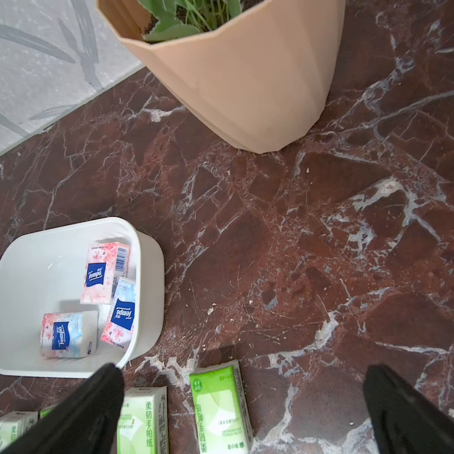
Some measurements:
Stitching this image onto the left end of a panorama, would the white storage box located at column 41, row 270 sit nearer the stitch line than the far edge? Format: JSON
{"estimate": "no"}

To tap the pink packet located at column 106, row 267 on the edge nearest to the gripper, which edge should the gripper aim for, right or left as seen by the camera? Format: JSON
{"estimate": "right"}

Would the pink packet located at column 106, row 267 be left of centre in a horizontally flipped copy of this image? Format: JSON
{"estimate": "no"}

